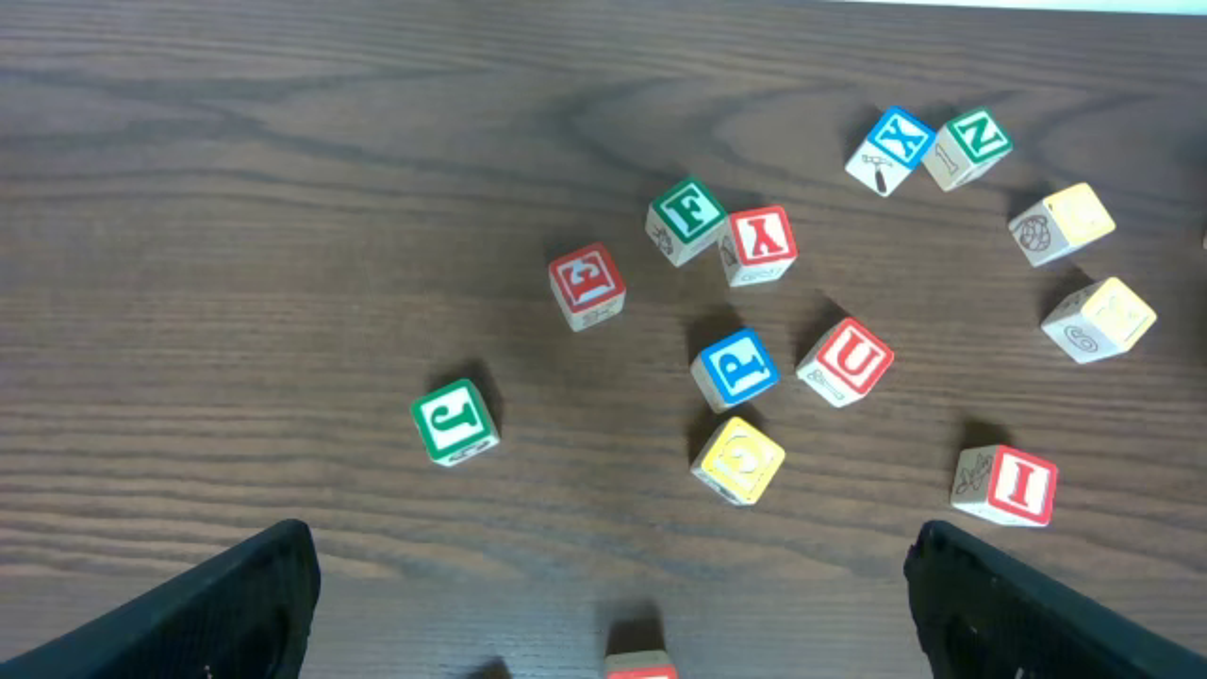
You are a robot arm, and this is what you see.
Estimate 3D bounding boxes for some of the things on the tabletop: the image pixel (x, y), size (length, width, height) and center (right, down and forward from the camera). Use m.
green letter block: [453, 423]; [0.033, 0.031, 0.031]; [-0.069, 0.042, 0.296] m
red letter block: [1004, 485]; [0.036, 0.035, 0.030]; [0.193, 0.074, 0.297] m
blue letter block: [736, 368]; [0.034, 0.030, 0.031]; [0.063, 0.018, 0.308] m
red letter block: [847, 361]; [0.033, 0.033, 0.030]; [0.120, 0.013, 0.311] m
red letter block: [587, 285]; [0.033, 0.033, 0.031]; [-0.009, -0.024, 0.316] m
yellow letter block: [1106, 319]; [0.034, 0.033, 0.030]; [0.261, -0.009, 0.323] m
red letter block: [757, 246]; [0.033, 0.033, 0.030]; [0.080, -0.047, 0.326] m
green letter block: [683, 221]; [0.033, 0.033, 0.030]; [0.043, -0.060, 0.329] m
yellow letter block: [1074, 217]; [0.032, 0.032, 0.031]; [0.253, -0.062, 0.337] m
green letter block: [970, 144]; [0.032, 0.032, 0.030]; [0.206, -0.106, 0.348] m

